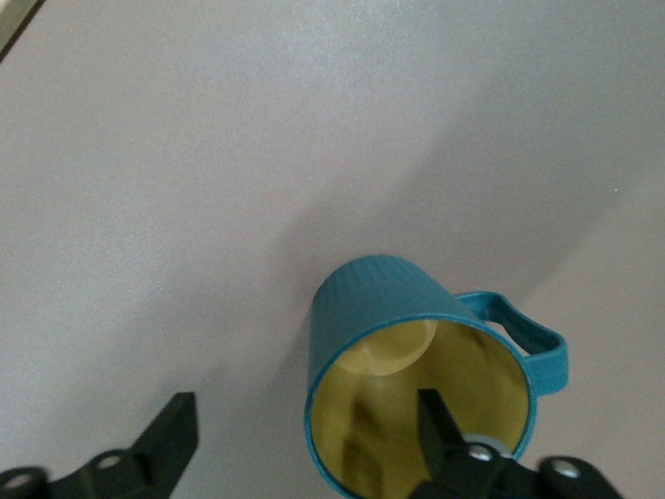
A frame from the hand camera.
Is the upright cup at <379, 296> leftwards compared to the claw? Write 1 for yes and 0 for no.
0
